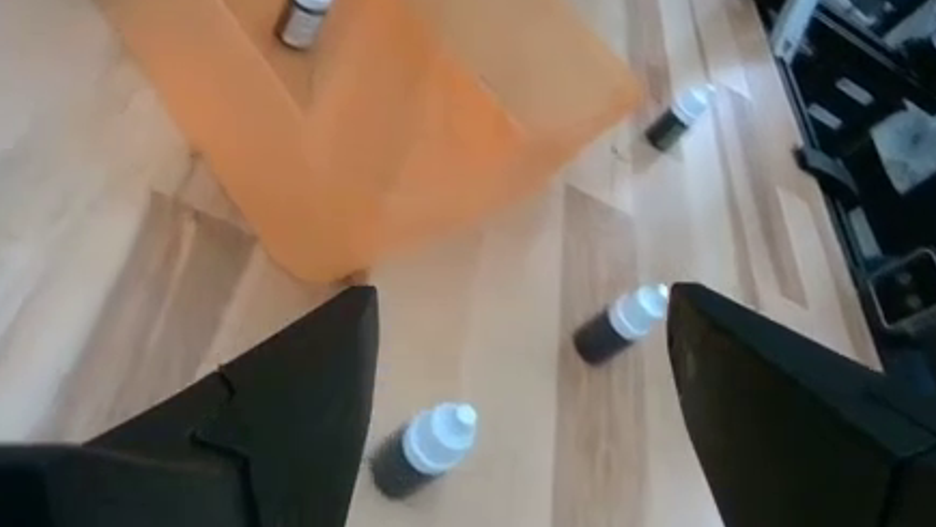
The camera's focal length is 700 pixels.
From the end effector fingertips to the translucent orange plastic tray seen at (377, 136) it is 0.228 m.
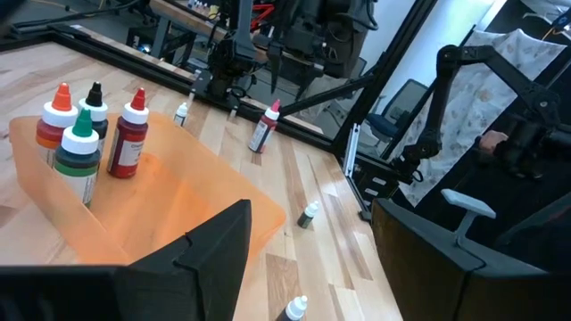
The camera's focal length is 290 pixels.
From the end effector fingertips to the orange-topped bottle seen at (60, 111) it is 0.295 m.
